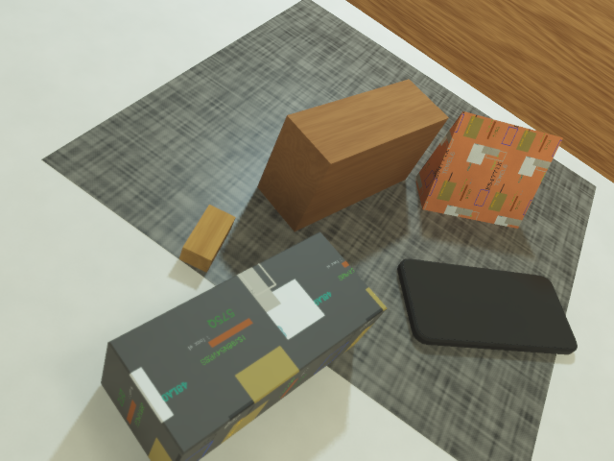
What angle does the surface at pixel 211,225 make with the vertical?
90 degrees.

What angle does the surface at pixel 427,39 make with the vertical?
0 degrees.

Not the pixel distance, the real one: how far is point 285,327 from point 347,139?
15 cm.

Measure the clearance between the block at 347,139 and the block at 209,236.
4 cm.

